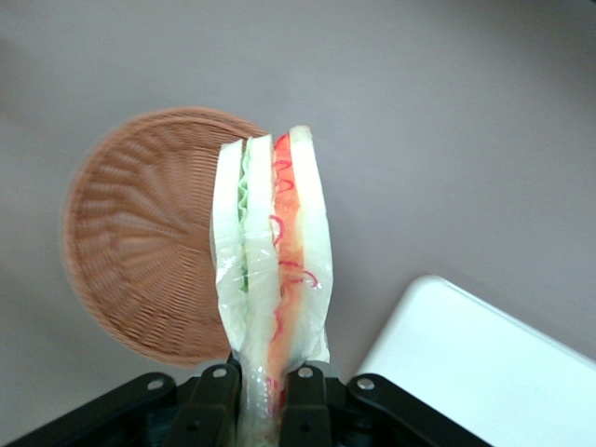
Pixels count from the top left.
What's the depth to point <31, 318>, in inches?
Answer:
Close to 18.4 in.
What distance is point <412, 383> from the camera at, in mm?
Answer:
Estimated at 472 mm.
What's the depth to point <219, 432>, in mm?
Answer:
About 85 mm from the camera.
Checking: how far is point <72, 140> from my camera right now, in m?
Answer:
About 0.440 m from the camera.
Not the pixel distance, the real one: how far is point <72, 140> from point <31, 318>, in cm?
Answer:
My estimate is 23.8 cm.
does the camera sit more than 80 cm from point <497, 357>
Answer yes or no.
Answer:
no
